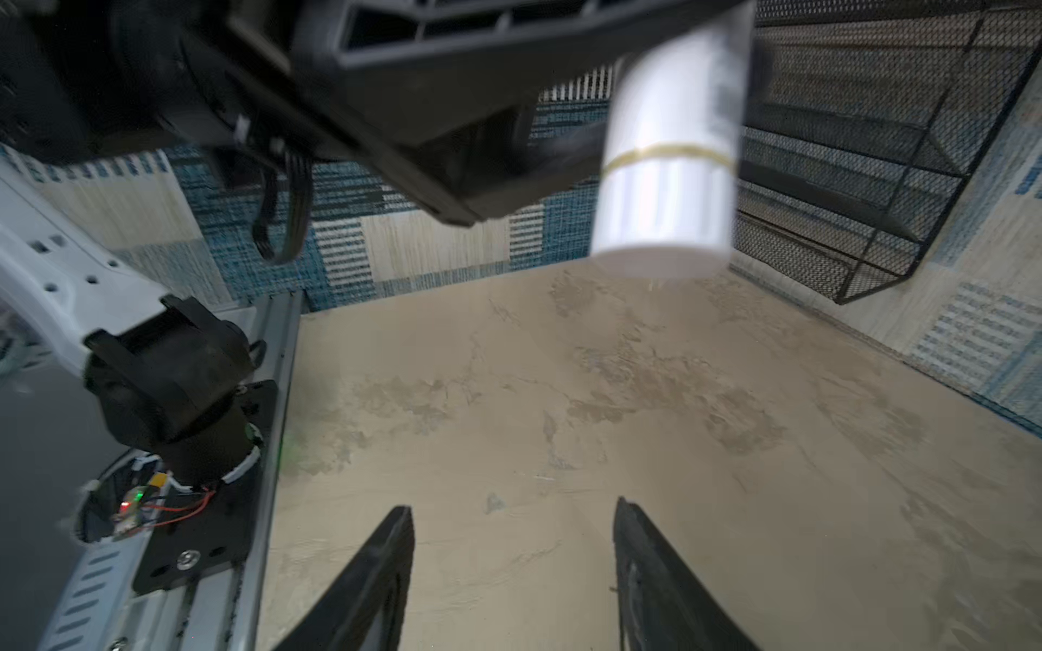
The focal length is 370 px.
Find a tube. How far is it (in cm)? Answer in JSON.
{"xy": [665, 168], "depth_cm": 6.2}
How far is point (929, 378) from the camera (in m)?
0.44
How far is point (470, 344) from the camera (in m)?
0.49
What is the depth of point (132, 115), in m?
0.13
